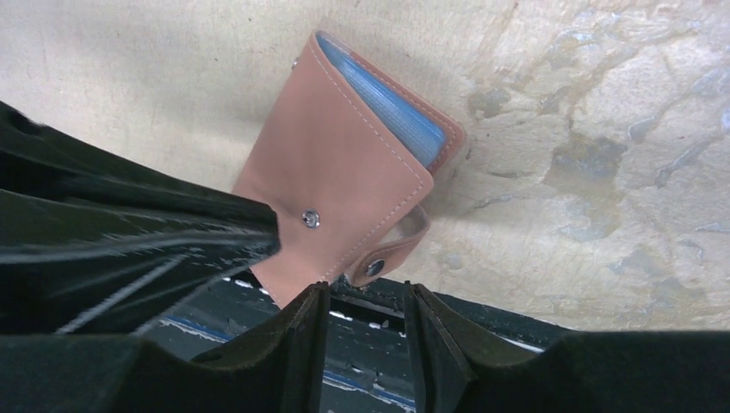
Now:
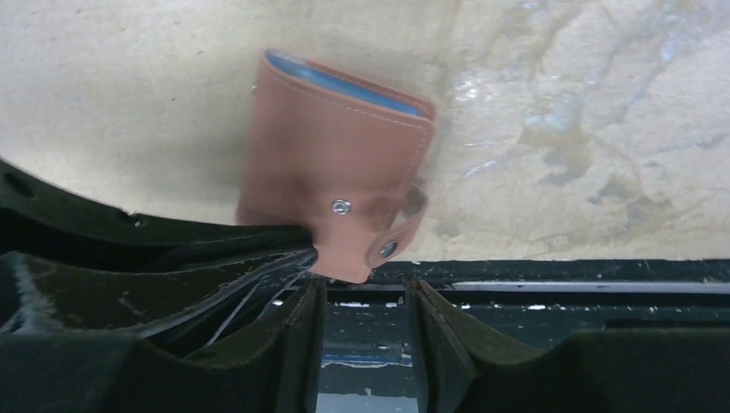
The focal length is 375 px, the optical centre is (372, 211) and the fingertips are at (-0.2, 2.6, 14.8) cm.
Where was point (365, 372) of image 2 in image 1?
[332, 391]
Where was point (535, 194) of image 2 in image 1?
[550, 243]
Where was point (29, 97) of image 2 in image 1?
[95, 31]
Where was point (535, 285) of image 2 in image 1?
[534, 349]
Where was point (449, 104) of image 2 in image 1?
[477, 124]
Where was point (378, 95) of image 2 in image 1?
[405, 103]
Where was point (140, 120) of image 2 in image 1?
[182, 74]
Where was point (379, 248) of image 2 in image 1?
[361, 264]
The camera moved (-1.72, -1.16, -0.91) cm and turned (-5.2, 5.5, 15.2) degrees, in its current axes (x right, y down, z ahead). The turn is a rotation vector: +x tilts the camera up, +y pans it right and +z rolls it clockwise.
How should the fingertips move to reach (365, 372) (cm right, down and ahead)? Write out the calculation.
In image 1: (332, 391)
Lens distortion: small
Corrected for the turn = (332, 391) rotated by (5.2, -5.5, -15.2) degrees = (341, 361)
Parallax in x = 341 - 365 = -24 px
Pixels from centre = 341 - 372 = -31 px
Depth = (focal length × move right - pixels from centre × move ahead) / parallax = (375 × (-1.72) - (-31) × (-0.91)) / (-24) = (-645 - 28.21) / (-24) = -673.21 / (-24) = 28.1 cm
Right of the camera = (x - centre x) × depth / focal length = (365 - 372) × 28.1 / 375 = -0.5 cm
Down from the camera = (y - centre y) × depth / focal length = (372 - 211) × 28.1 / 375 = 12.1 cm
From the fingertips = (right, down, depth) - fingertips = (-0.5, 12.1, 28.1) - (-0.2, 2.6, 14.8) = (-0.3, 9.5, 13.3) cm
Between the fingers? no
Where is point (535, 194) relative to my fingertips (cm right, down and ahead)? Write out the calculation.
In image 1: (550, 243)
Lens distortion: small
Corrected for the turn = (550, 243) rotated by (5.2, -5.5, -15.2) degrees = (506, 167)
Parallax in x = 506 - 535 = -29 px
Pixels from centre = 506 - 372 = 134 px
Depth = (focal length × move right - pixels from centre × move ahead) / parallax = (375 × (-1.72) - 134 × (-0.91)) / (-29) = (-645 - (-121.94)) / (-29) = -523.06 / (-29) = 18.0 cm
Right of the camera = (x - centre x) × depth / focal length = (535 - 372) × 18.0 / 375 = 7.8 cm
Down from the camera = (y - centre y) × depth / focal length = (194 - 211) × 18.0 / 375 = -0.8 cm
From the fingertips = (right, down, depth) - fingertips = (7.8, -0.8, 18.0) - (-0.2, 2.6, 14.8) = (8.0, -3.4, 3.2) cm
Between the fingers? no
